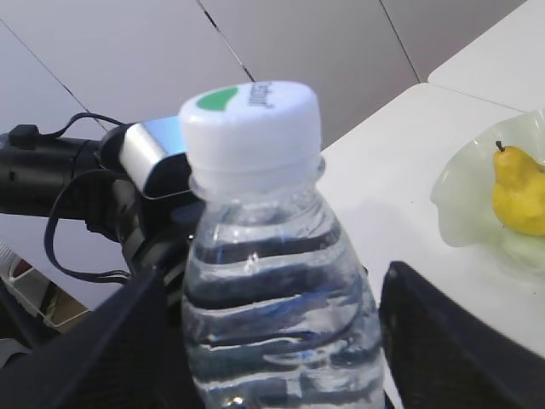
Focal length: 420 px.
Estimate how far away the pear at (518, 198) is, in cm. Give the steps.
True size ≈ 8.7 cm
Endpoints: (518, 146), (518, 233)
Size in pixels = 233 − 146 = 87 px
Depth = focal length × true size ÷ size in pixels = 420 × 8.7 ÷ 87 = 42.0 cm
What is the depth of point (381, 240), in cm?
54.7
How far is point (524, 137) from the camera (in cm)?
48.2
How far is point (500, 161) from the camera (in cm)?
41.3
